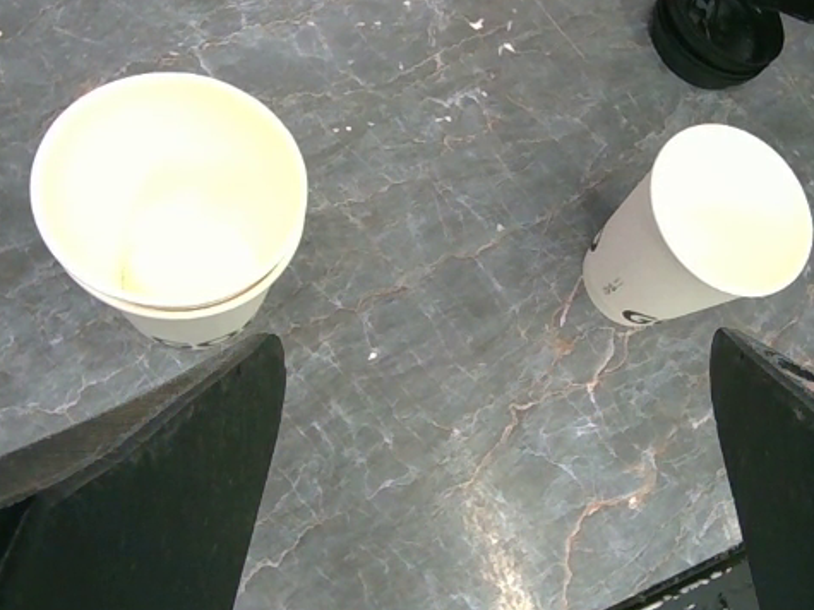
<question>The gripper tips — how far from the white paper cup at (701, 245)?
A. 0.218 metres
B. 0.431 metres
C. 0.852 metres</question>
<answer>A</answer>
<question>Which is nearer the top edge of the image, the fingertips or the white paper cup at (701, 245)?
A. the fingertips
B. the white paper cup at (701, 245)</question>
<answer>B</answer>
